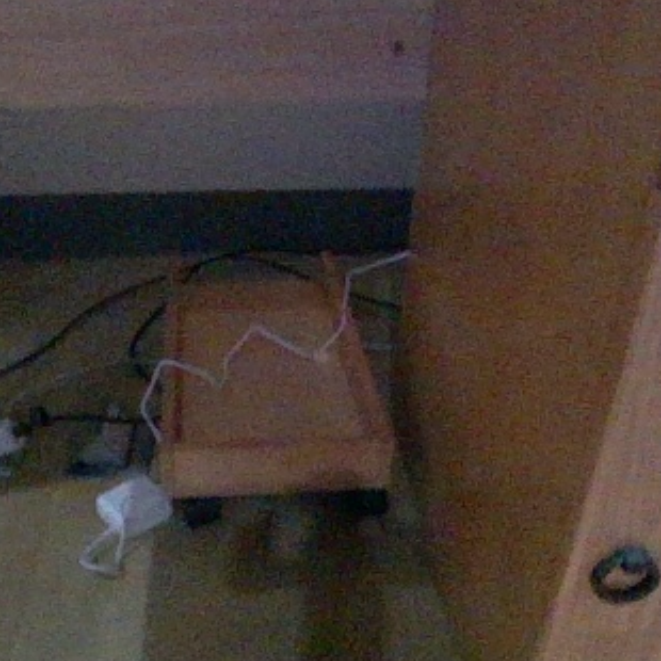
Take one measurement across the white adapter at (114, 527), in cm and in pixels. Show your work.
Real span ≈ 11.5 cm
Opposite edges: (79, 563), (157, 485)
Span in pixels = √((157 − 79)² + (563 − 485)²) = 110 px
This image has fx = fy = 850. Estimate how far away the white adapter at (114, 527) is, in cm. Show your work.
Depth = focal length × real span ÷ span in pixels = 850 × 11.5 ÷ 110 = 88.9 cm
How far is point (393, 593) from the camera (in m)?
0.81
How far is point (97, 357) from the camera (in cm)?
115.4
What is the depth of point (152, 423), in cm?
96.7
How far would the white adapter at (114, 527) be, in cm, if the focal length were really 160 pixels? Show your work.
Depth = focal length × real span ÷ span in pixels = 160 × 11.5 ÷ 110 = 16.7 cm
